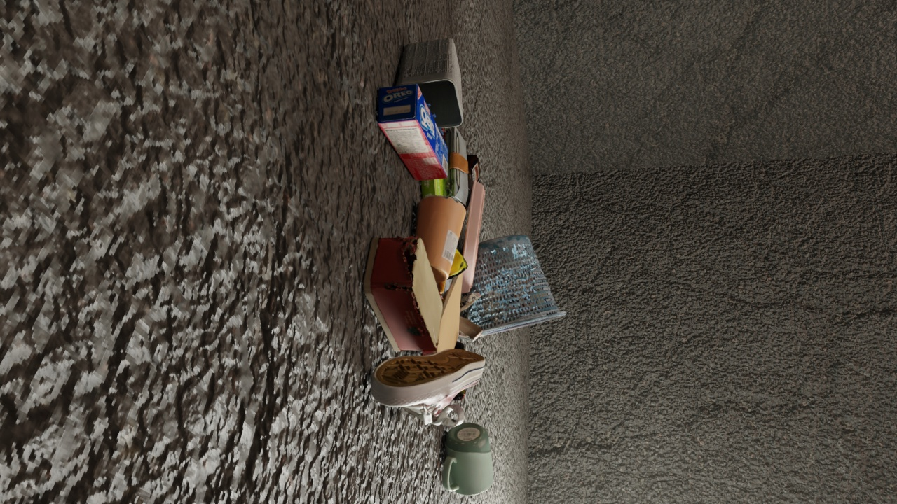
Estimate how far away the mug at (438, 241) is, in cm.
100.8
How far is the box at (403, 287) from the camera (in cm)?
83.7
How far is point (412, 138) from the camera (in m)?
0.904
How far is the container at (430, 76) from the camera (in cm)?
98.2
